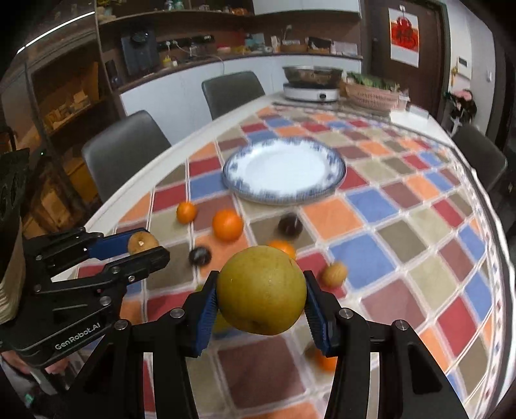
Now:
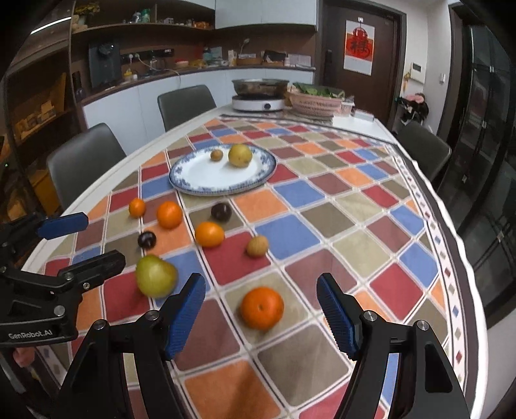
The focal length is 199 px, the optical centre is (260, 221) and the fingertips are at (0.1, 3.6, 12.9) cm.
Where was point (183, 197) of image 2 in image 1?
[242, 202]
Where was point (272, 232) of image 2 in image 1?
[348, 254]
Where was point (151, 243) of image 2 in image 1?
[205, 260]
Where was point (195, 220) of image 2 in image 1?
[258, 233]
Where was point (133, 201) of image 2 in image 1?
[182, 206]
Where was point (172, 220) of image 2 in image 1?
[230, 232]
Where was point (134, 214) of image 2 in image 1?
[184, 220]
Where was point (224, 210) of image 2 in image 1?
[295, 224]
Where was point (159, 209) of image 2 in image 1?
[215, 219]
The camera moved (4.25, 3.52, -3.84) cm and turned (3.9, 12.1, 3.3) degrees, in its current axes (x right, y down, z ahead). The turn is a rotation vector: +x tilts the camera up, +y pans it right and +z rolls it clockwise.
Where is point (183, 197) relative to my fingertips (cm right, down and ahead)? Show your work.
In image 1: (242, 202)
Lens distortion: too large to triangulate
Estimated depth ~ 32.8 cm
Right of the camera ~ -13.6 cm
Down from the camera ~ -4.3 cm
From the fingertips = (right, down, depth) - fingertips = (-13.6, -4.3, 32.8) - (0.1, 3.6, 12.9) = (-13.7, -7.9, 19.9) cm
Between the fingers? no
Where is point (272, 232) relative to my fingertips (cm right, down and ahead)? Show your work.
In image 1: (348, 254)
Lens distortion: too large to triangulate
Estimated depth ~ 27.1 cm
Right of the camera = (x - centre x) * depth / focal length = (272 - 260) * 27.1 / 199 = 1.6 cm
Down from the camera = (y - centre y) * depth / focal length = (232 - 221) * 27.1 / 199 = 1.5 cm
From the fingertips = (right, down, depth) - fingertips = (1.6, 1.5, 27.1) - (0.1, 3.6, 12.9) = (1.5, -2.1, 14.2) cm
Between the fingers? no
